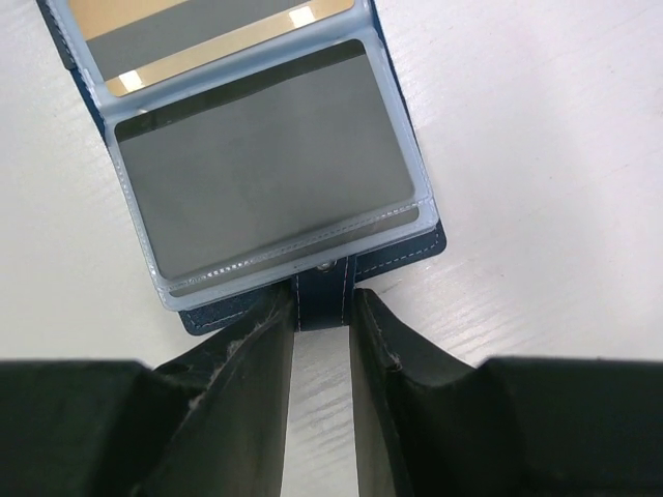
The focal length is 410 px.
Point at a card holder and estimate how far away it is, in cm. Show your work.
Position in the image: (265, 155)
Edge pixels: (112, 157), (390, 67)
Size in pixels = sqrt((390 - 112)^2 + (157 - 67)^2) = 292 px
True size ≈ 9.5 cm
Depth = focal length * true size / size in pixels = 410 * 9.5 / 292 = 13.3 cm
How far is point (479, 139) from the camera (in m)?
0.15
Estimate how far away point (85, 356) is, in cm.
16.1
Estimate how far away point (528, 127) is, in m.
0.15
